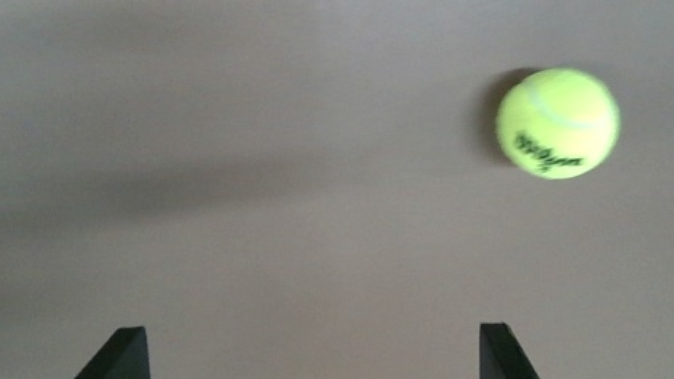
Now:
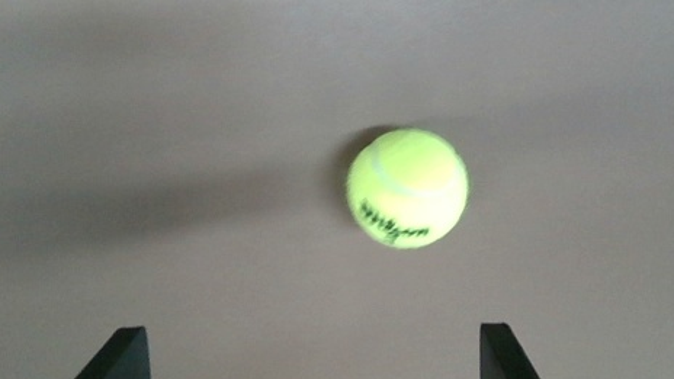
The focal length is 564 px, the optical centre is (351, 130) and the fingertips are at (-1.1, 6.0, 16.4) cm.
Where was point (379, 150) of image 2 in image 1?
[535, 85]
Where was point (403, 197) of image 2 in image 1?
[560, 128]
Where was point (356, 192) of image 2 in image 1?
[509, 125]
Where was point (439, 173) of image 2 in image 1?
[595, 107]
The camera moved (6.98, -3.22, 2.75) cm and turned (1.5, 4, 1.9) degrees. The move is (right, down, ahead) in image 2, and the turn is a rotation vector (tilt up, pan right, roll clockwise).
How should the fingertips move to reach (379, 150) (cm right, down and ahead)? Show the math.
Same point in image 1: (535, 85)
Lens distortion: small
With the camera's turn undone = (535, 85) rotated by (-1.5, -4, -1.9) degrees = (491, 95)
Parallax in x = 491 - 379 = 112 px
Pixels from centre = 491 - 351 = 140 px
Depth = (focal length * move right - pixels from centre * move ahead) / parallax = (564 * 6.98 - 140 * 2.75) / 112 = (3936.72 - 385) / 112 = 3551.72 / 112 = 31.7 cm
Right of the camera = (x - centre x) * depth / focal length = (379 - 351) * 31.7 / 564 = 1.6 cm
Down from the camera = (y - centre y) * depth / focal length = (150 - 130) * 31.7 / 564 = 1.1 cm
From the fingertips = (right, down, depth) - fingertips = (1.6, 1.1, 31.7) - (-1.1, 6.0, 16.4) = (2.7, -4.9, 15.3) cm
Between the fingers? no
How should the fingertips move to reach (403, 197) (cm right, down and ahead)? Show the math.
Same point in image 1: (560, 128)
Lens distortion: small
With the camera's turn undone = (560, 128) rotated by (-1.5, -4, -1.9) degrees = (516, 137)
Parallax in x = 516 - 403 = 113 px
Pixels from centre = 516 - 351 = 165 px
Depth = (focal length * move right - pixels from centre * move ahead) / parallax = (564 * 6.98 - 165 * 2.75) / 113 = (3936.72 - 453.75) / 113 = 3482.97 / 113 = 30.8 cm
Right of the camera = (x - centre x) * depth / focal length = (403 - 351) * 30.8 / 564 = 2.8 cm
Down from the camera = (y - centre y) * depth / focal length = (197 - 130) * 30.8 / 564 = 3.7 cm
From the fingertips = (right, down, depth) - fingertips = (2.8, 3.7, 30.8) - (-1.1, 6.0, 16.4) = (3.9, -2.3, 14.4) cm
Between the fingers? no
